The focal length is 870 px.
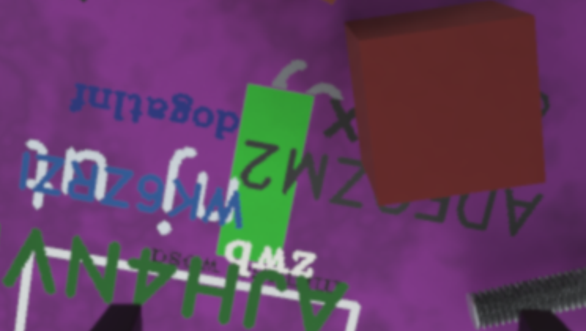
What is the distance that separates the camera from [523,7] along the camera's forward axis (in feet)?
0.822

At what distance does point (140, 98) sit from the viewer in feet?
0.835

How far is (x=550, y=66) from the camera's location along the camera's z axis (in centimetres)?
25.5

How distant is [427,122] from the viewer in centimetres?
21.5

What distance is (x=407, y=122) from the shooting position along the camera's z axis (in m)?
0.215

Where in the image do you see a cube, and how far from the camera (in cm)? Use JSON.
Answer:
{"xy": [446, 101], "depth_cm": 21.4}

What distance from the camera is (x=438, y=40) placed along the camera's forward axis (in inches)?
8.26

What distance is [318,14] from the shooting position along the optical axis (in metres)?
0.249
